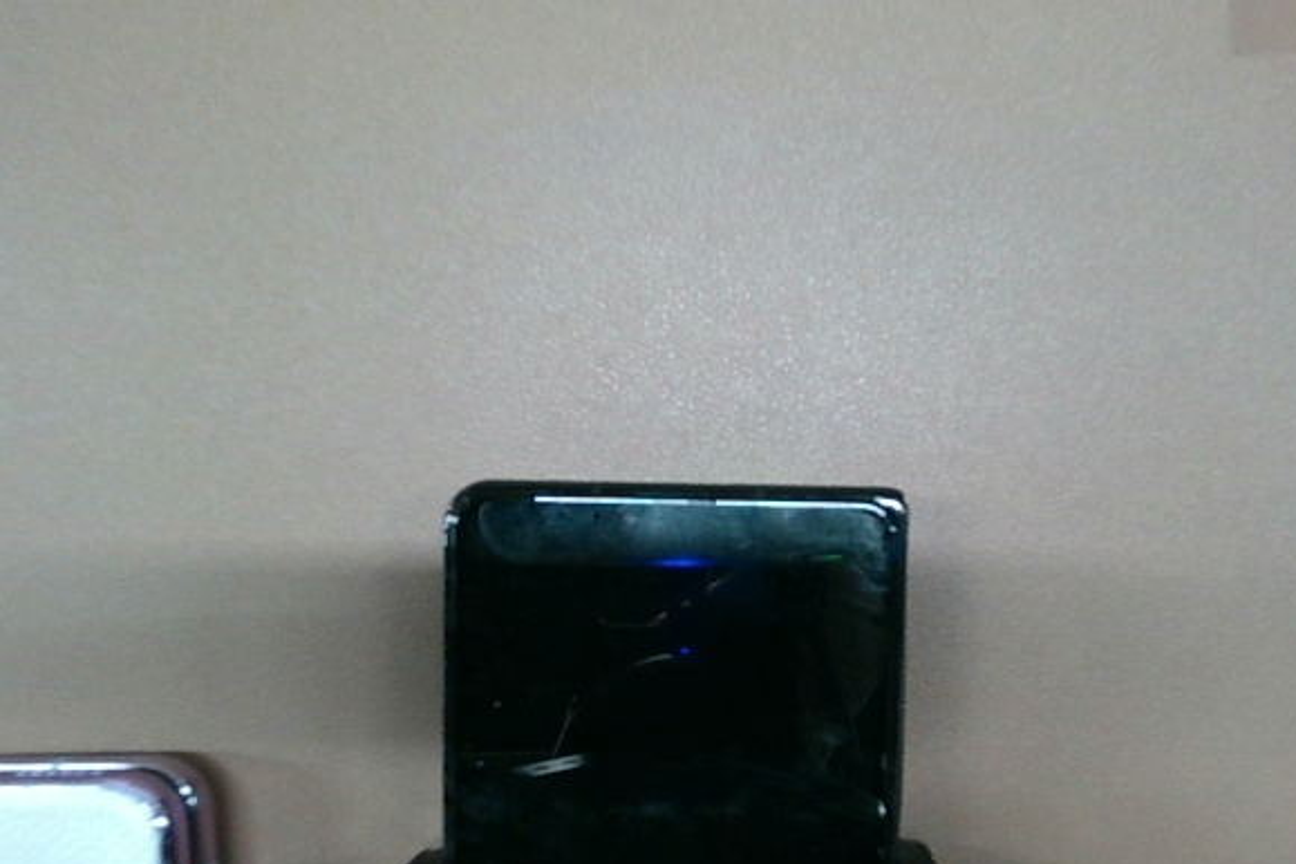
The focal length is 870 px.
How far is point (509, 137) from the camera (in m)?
0.14
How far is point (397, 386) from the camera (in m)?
0.14
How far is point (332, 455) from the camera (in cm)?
13.8
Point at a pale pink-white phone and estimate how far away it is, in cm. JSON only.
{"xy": [106, 833], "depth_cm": 12.7}
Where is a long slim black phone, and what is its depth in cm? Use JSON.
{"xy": [674, 750], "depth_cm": 12.8}
